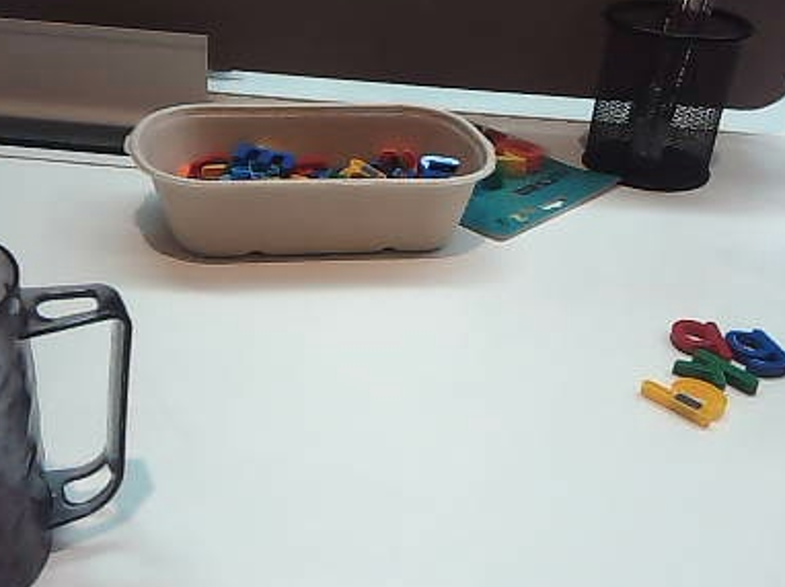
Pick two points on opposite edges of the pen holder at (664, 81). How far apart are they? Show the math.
Real span ≈ 7.6 cm
Edge pixels: (599, 85), (722, 106)
Apparent span = √((722 − 599)² + (106 − 85)²) = 125 px
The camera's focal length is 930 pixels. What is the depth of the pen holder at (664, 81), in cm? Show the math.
Distance = focal length × real span / apparent span = 930 × 7.6 / 125 = 56.5 cm
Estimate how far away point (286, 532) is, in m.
0.31
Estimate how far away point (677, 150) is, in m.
0.59
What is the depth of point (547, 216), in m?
0.55
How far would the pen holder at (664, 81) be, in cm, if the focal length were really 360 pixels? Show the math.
Distance = focal length × real span / apparent span = 360 × 7.6 / 125 = 21.9 cm
